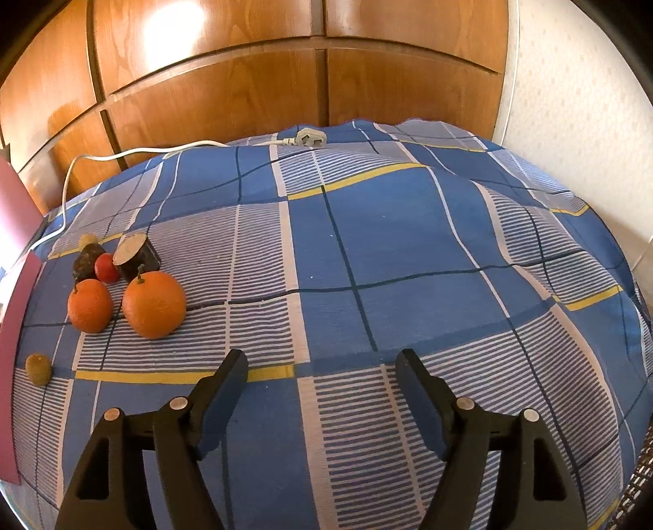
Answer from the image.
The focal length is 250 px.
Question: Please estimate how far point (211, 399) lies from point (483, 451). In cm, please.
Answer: 8.4

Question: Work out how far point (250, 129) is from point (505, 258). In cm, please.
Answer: 39.2

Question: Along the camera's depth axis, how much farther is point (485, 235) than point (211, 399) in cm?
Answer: 9.7

